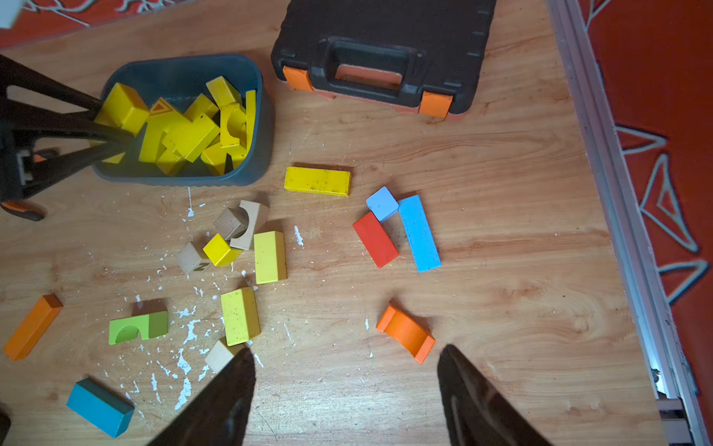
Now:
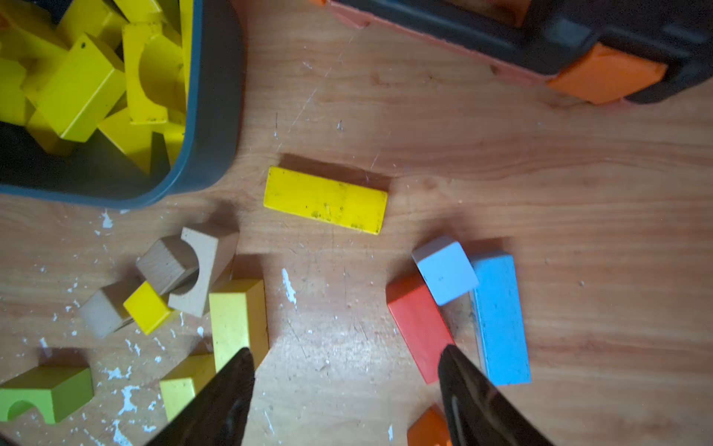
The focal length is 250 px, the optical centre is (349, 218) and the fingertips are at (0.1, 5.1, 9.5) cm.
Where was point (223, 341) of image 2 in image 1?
[261, 262]
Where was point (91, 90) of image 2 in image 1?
[203, 134]
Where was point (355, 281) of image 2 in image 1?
[337, 226]
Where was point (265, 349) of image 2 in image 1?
[284, 277]
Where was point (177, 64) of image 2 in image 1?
[242, 122]
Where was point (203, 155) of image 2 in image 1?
[255, 159]
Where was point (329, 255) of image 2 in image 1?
[321, 213]
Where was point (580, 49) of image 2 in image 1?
[417, 94]
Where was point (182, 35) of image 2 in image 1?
[247, 109]
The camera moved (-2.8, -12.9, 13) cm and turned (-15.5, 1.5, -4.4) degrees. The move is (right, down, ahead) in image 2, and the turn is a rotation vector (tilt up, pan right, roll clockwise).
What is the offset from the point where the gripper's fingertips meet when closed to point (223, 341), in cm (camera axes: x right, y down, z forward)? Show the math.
Match in image 1: (261, 262)
Lens distortion: small
Corrected for the turn = (261, 262) rotated by (15.5, -1.5, 4.4) degrees = (254, 187)
Parallax in y = 187 − 341 = -154 px
Pixels from centre = 187 − 218 = -31 px
Depth = (focal length × move down − pixels from centre × move ahead) / parallax = (250 × (-12.9) − (-31) × 13) / (-154) = (-3225 − (-403)) / (-154) = -2822 / (-154) = 18.3 cm
Right of the camera ≈ -9.3 cm
Down from the camera ≈ 8.4 cm
From the fingertips = (right, down, depth) − fingertips = (-9.3, 8.4, 18.3) − (0.1, 5.1, 9.5) = (-9.4, 3.3, 8.8) cm
Between the fingers? no
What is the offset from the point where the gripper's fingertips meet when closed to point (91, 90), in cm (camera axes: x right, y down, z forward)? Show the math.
Match in image 1: (203, 134)
Lens distortion: small
Corrected for the turn = (203, 134) rotated by (15.5, -1.5, 4.4) degrees = (182, 32)
Parallax in x = 182 − 91 = 91 px
Pixels from centre = 182 − 349 = -167 px
Depth = (focal length × move right − pixels from centre × move ahead) / parallax = (250 × (-2.8) − (-167) × 13) / 91 = (-700 − (-2171)) / 91 = 1471 / 91 = 16.2 cm
Right of the camera ≈ -16.8 cm
Down from the camera ≈ -7.7 cm
From the fingertips = (right, down, depth) − fingertips = (-16.8, -7.7, 16.2) − (0.1, 5.1, 9.5) = (-16.9, -12.8, 6.7) cm
Between the fingers? no
